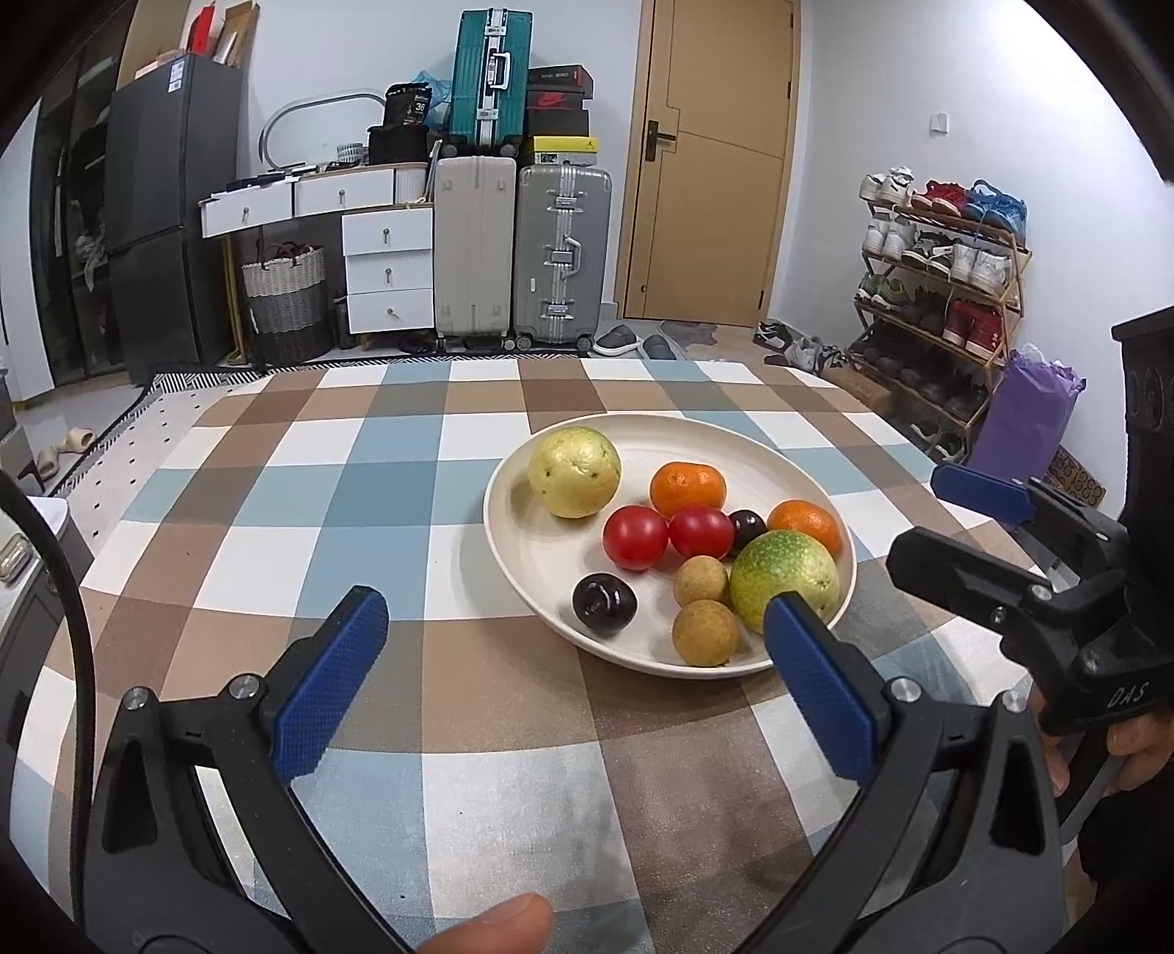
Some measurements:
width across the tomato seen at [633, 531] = 3.6 centimeters
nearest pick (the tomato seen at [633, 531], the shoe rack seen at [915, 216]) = the tomato
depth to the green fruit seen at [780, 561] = 19.2 centimeters
